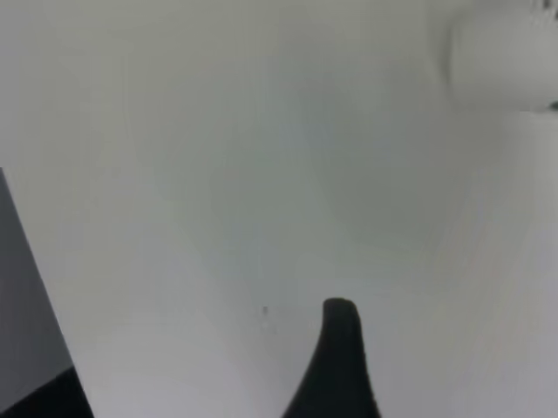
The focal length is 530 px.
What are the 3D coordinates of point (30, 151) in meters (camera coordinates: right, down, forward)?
(-0.231, -0.058, 0.491)

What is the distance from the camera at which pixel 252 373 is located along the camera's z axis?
456 millimetres

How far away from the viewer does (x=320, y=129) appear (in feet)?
1.30

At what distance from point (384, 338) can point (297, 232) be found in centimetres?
10.5

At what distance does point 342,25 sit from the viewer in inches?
14.96

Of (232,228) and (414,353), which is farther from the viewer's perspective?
(232,228)

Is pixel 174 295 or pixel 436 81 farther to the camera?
pixel 174 295

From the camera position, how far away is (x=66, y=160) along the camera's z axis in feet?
1.58

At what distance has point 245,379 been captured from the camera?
0.46 metres

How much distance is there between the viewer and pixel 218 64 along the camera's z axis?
417 mm

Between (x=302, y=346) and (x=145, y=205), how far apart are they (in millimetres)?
180

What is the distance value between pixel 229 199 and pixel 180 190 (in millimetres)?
45

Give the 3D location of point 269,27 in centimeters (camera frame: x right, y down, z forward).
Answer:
(-1.1, -14.0, 39.8)

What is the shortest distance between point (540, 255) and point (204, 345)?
0.28 m

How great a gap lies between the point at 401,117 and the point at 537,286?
5.80 inches

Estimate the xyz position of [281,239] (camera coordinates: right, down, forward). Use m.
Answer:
(-0.003, 0.019, 0.424)

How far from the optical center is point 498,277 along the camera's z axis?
14.69 inches

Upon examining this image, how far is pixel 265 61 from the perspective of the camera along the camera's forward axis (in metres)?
0.40

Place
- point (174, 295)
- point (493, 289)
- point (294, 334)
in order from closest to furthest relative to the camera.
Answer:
point (493, 289) < point (294, 334) < point (174, 295)

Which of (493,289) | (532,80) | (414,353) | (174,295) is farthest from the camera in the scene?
(174,295)

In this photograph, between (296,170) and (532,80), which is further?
(296,170)

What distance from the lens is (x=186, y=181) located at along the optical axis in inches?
17.48

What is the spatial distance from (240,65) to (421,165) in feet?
0.51
